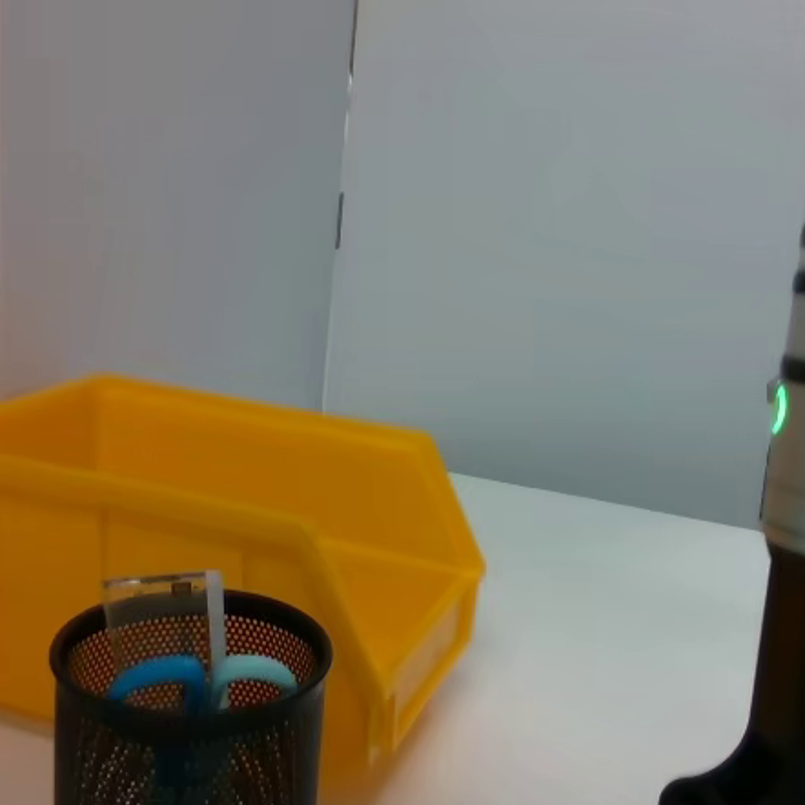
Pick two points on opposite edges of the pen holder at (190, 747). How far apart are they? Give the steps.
Actual size ~ 7.5 cm
Edge pixels: (55, 733), (319, 733)
Size in the image = 319 - 55 = 264 px
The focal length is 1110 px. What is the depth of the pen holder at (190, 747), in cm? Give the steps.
Depth = focal length * actual size / size in the image = 1110 * 7.5 / 264 = 31.5 cm
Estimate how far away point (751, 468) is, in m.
0.876
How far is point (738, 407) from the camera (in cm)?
86.3
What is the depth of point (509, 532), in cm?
75.1
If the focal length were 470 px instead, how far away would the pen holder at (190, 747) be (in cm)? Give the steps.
Depth = focal length * actual size / size in the image = 470 * 7.5 / 264 = 13.4 cm
